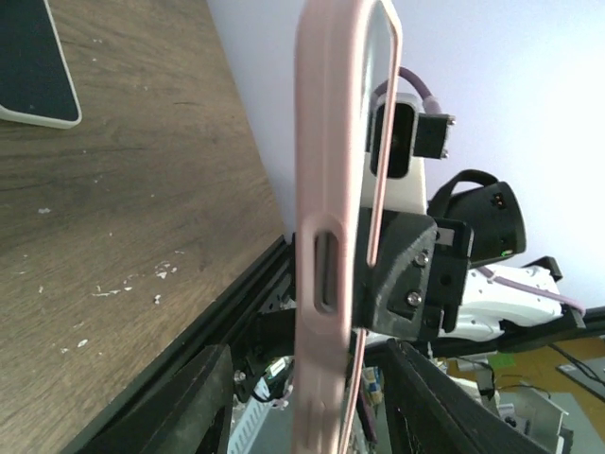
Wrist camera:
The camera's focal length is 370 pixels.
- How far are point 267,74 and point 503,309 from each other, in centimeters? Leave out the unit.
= 58.9
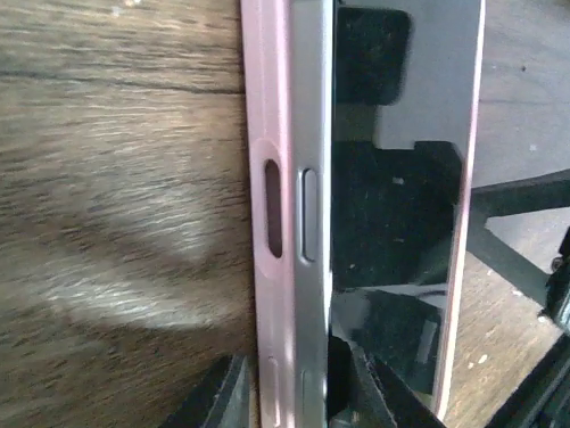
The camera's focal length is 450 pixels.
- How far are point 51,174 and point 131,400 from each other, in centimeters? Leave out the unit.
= 4.3
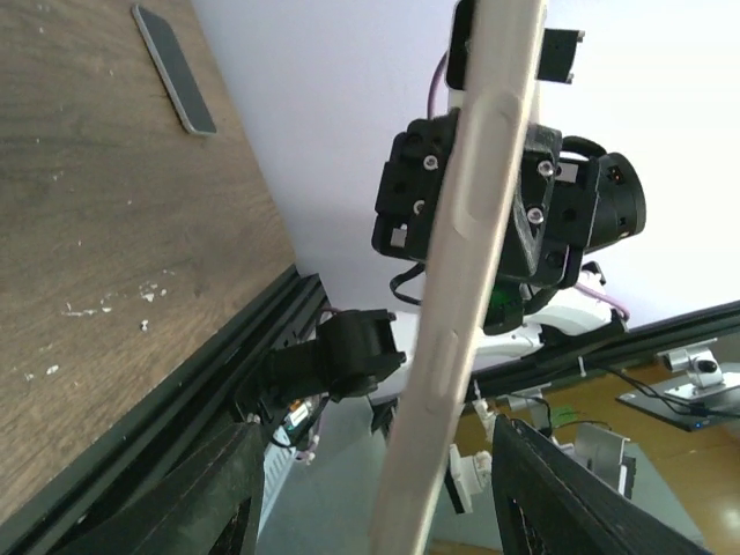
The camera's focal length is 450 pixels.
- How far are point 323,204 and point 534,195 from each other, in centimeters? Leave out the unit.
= 61.8
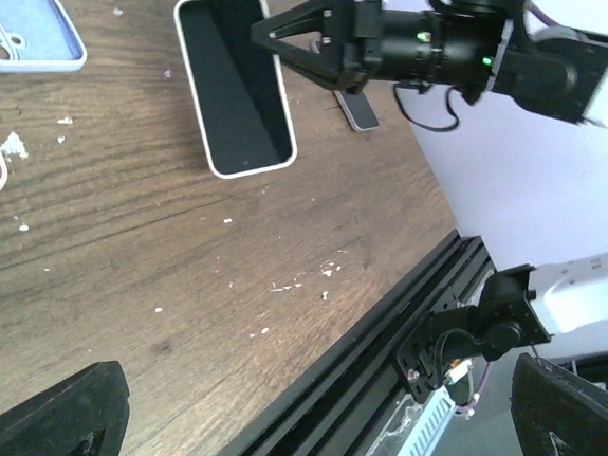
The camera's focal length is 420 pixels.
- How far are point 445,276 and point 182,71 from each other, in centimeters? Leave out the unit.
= 46.1
